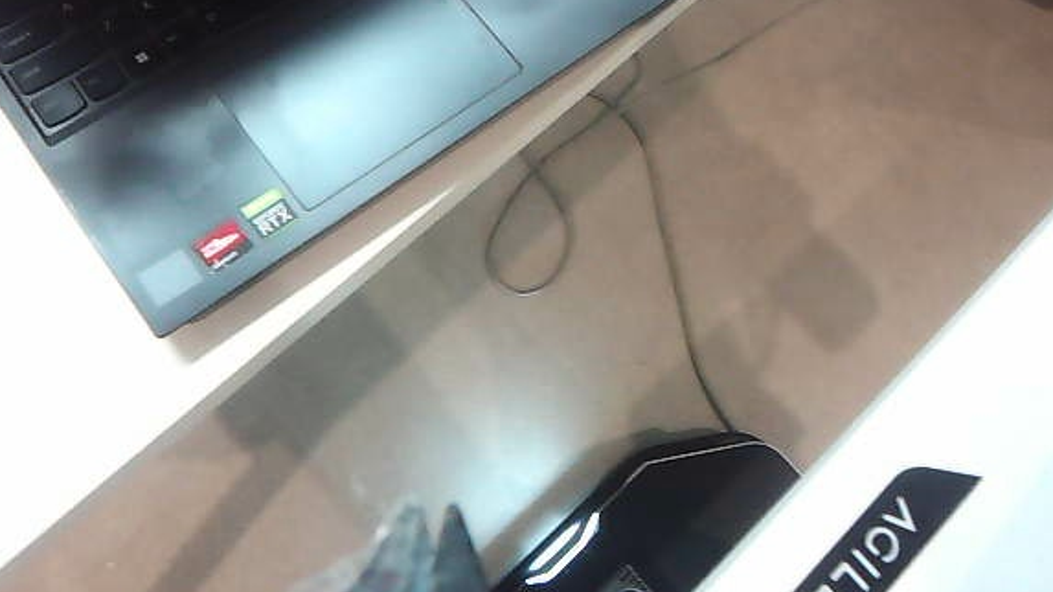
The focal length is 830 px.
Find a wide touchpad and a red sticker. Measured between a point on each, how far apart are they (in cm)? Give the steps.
Wide touchpad: pixel (355, 85), depth ≈ 38.1 cm
Red sticker: pixel (225, 245), depth ≈ 34.6 cm
Gap across the image ≈ 8.5 cm
Depth gap = 38.1 - 34.6 = 3.5 cm
Distance = sqrt(gap across the image^2 + depth gap^2) = sqrt(8.5^2 + 3.5^2) = 9.2 cm
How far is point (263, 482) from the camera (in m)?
1.03
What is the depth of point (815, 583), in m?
0.34
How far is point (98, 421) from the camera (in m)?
0.33
